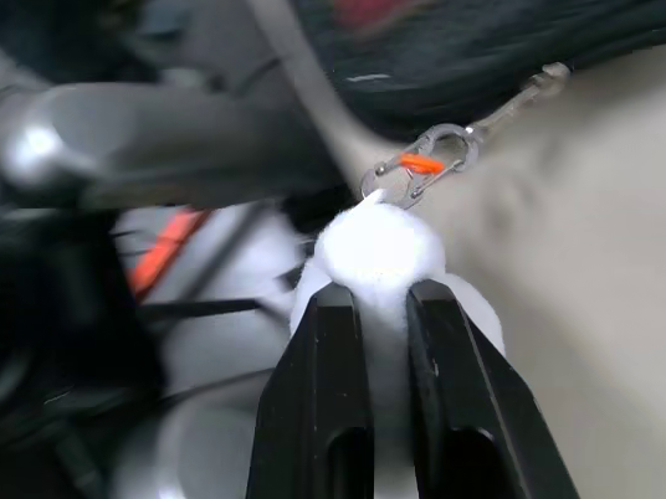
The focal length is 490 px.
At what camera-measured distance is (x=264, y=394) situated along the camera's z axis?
0.067 m

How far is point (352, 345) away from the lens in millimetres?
70

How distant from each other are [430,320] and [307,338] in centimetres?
1.9

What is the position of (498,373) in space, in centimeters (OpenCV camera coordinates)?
(2.3, 1.7, 6.8)

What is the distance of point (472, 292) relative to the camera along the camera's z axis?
0.331 feet

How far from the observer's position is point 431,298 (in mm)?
80

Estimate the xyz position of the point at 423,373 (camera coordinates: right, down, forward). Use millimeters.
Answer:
(13, 18, 70)

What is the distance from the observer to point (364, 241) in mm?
88

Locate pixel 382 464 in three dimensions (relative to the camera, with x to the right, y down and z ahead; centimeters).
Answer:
(0.8, 3.6, 8.1)

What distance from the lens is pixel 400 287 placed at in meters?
0.083

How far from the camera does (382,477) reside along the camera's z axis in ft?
0.265

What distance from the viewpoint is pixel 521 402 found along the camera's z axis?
2.53 inches

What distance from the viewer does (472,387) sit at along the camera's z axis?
65 mm

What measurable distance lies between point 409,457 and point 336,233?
4.1cm
